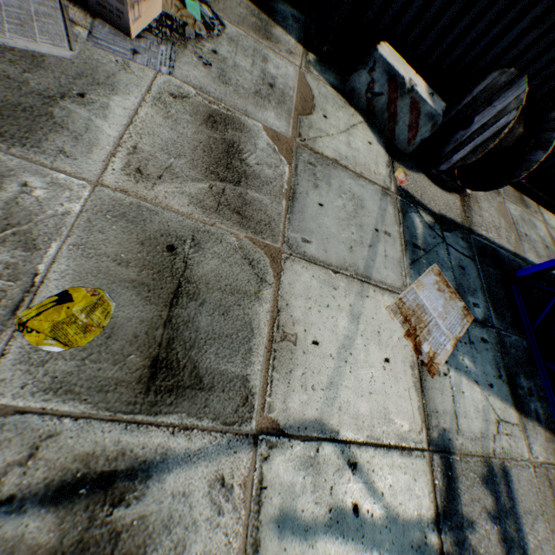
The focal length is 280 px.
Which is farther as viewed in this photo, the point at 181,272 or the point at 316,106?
the point at 316,106

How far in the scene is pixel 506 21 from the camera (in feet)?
15.8

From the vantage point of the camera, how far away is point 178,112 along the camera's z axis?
337 centimetres

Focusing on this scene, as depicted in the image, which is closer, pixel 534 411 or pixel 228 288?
pixel 228 288

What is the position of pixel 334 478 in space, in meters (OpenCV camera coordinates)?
(0.52, 1.83, 2.53)

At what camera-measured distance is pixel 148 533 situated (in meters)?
1.85

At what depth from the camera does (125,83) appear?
3.18 m

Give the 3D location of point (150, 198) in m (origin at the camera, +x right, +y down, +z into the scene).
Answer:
(-1.27, -0.79, 2.78)

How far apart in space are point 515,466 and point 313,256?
3.83 metres

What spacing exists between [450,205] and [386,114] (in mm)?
2235

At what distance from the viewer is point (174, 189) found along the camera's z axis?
294 cm

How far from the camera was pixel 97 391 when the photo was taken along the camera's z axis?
2012mm

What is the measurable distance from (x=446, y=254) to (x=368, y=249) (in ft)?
6.20

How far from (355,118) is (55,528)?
21.3ft

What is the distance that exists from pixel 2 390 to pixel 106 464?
0.83 m

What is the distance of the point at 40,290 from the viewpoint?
2.09 meters

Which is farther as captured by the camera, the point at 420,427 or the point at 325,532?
the point at 420,427

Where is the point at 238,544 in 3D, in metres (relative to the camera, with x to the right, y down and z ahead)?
(-0.28, 1.96, 2.04)

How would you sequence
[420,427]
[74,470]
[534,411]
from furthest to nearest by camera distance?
1. [534,411]
2. [420,427]
3. [74,470]

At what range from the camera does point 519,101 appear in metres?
4.42

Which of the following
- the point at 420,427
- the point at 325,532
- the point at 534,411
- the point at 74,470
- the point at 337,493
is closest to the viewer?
the point at 74,470

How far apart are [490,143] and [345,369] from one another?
4.61 meters

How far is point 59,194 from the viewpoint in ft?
7.91
